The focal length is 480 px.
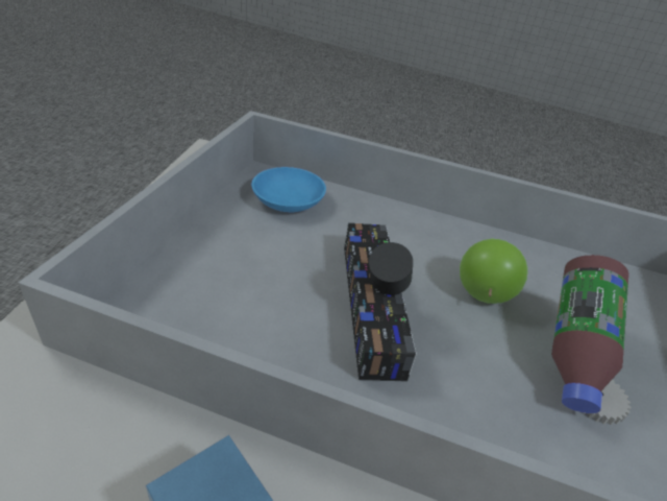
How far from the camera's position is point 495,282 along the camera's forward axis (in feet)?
1.601

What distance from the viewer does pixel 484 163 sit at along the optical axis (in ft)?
8.480

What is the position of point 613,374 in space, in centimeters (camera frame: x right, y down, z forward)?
(23.9, 10.6, 41.1)

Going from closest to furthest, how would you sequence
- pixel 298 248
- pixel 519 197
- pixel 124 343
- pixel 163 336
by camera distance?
pixel 163 336 → pixel 124 343 → pixel 298 248 → pixel 519 197

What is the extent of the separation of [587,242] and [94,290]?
57.9 centimetres

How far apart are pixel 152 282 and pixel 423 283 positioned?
292mm

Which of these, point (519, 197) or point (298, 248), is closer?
point (298, 248)

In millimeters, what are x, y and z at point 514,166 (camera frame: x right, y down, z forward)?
(976, -453, 2596)

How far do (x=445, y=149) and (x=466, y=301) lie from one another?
2271 mm

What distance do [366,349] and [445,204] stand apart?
31.3 cm

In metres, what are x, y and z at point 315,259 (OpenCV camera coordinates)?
(-0.021, 0.010, 0.555)

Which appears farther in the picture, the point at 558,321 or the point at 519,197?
the point at 519,197

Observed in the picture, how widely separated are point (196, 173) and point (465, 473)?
0.427 metres

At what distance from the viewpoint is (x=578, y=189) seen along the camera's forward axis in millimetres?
2471

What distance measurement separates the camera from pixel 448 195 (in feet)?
2.120

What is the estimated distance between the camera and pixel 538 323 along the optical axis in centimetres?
51.4

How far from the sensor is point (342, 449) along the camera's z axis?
1.181 feet

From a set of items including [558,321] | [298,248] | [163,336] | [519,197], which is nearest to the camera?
[163,336]

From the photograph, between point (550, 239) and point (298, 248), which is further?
point (550, 239)

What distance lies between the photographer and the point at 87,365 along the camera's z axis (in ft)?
1.356

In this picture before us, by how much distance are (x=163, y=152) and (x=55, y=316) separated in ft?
6.732

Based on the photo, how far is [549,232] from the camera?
628mm

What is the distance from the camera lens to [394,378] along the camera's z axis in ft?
1.410
